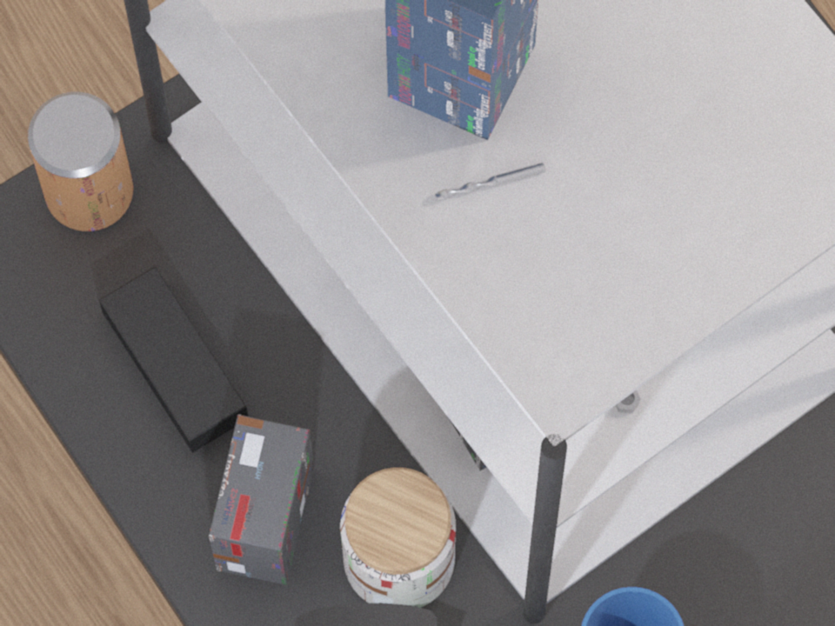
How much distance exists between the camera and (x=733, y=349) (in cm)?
235.5

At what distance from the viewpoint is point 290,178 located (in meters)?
2.394

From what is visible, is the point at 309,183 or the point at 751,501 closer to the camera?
the point at 309,183

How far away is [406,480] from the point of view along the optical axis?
2.434 m

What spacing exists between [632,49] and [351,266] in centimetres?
28.6

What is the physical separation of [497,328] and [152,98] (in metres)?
0.507

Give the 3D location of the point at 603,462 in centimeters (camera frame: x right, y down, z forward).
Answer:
(12.3, 9.9, 233.1)

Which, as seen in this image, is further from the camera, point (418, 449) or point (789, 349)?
point (418, 449)

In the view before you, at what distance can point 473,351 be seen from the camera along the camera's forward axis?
235.5cm

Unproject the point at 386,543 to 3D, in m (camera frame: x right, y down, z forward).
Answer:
(-0.021, 0.159, 2.420)

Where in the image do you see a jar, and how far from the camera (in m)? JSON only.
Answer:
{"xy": [398, 538], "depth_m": 2.421}

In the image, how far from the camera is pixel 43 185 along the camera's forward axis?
100.75 inches

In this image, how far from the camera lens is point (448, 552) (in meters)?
2.439

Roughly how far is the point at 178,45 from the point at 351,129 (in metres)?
0.286

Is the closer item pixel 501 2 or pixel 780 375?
pixel 501 2

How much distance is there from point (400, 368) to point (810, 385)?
300 mm

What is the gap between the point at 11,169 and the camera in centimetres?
361.1

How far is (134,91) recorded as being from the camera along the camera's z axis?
11.935 feet
